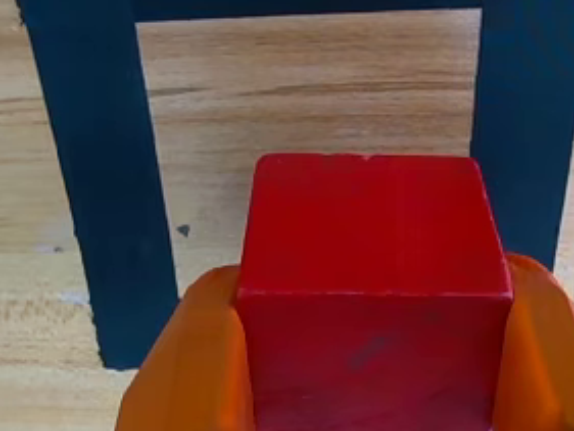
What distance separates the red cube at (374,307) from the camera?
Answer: 11.4 centimetres.
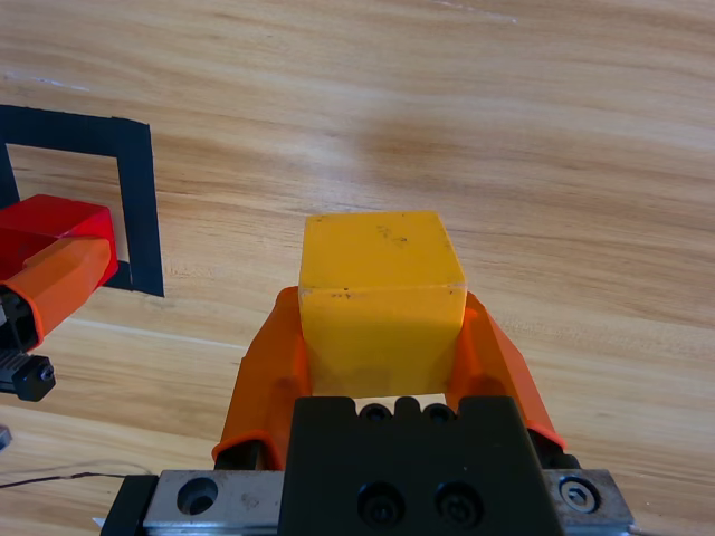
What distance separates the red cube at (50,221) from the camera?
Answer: 21.0 centimetres.
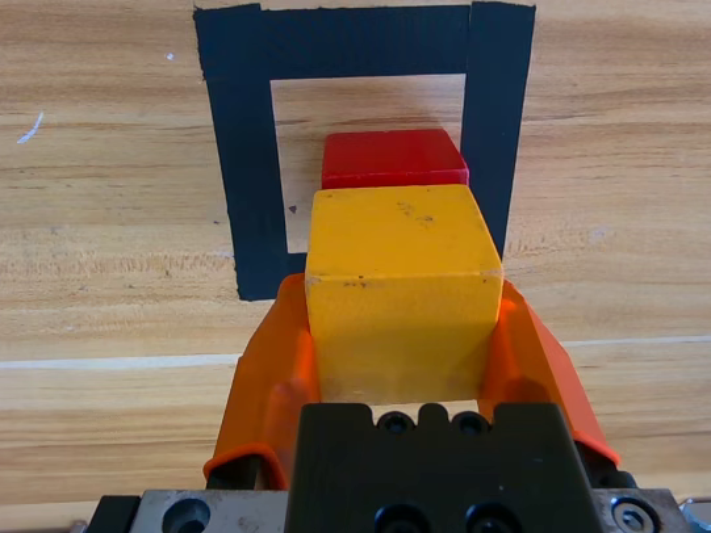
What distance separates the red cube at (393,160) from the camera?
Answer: 14.7 centimetres.
